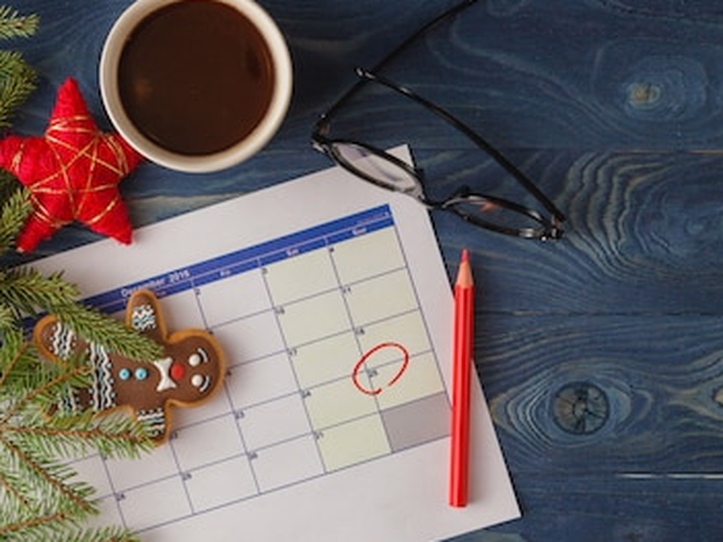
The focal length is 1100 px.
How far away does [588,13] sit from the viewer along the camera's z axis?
2.75ft

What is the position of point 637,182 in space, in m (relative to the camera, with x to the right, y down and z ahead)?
(0.21, -0.07, 0.84)

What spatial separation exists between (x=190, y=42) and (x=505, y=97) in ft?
0.78

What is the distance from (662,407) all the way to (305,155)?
33 centimetres

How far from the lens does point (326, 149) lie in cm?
81

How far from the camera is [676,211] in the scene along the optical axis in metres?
0.84

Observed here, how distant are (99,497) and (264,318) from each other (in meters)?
0.18

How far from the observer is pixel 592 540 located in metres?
0.83

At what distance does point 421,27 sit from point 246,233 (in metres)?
0.20

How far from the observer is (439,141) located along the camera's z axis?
2.74 ft

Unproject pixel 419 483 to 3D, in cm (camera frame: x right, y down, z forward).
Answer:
(4, 16, 83)

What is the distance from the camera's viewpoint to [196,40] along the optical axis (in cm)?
78

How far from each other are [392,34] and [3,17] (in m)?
0.28

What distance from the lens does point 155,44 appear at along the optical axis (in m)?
0.78

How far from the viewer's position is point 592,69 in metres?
0.84

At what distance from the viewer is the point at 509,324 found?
0.84 m

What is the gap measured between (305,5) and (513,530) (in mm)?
425

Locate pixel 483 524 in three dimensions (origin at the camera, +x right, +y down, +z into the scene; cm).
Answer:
(9, 19, 83)
